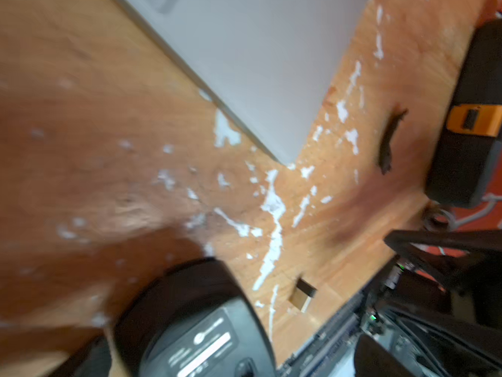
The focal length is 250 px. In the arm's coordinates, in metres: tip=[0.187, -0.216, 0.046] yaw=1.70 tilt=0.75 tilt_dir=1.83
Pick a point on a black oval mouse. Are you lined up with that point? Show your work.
Black oval mouse: pixel (197, 339)
Where the gripper would land if lowered straight down: (220, 341)
Error right in the image: about -0.008 m
Error up in the image: about 0.005 m
Image right, in the arm's axes = (cos(yaw), sin(yaw)) = (cos(1.70), sin(1.70)) = (-0.129, 0.992)
Image up, in the arm's axes = (-sin(yaw), cos(yaw)) = (-0.992, -0.129)
Move = error right * image right + error up * image up = -0.008 * (-0.129, 0.992) + 0.005 * (-0.992, -0.129) = (-0.004, -0.009) m
Target = tip + move = (0.187, -0.216) + (-0.004, -0.009) = (0.183, -0.225) m
Distance to move = sqrt((-0.004)^2 + (-0.009)^2) = 0.010 m
Lined up (within 0.02 m)? 0.010 < 0.02, so yes
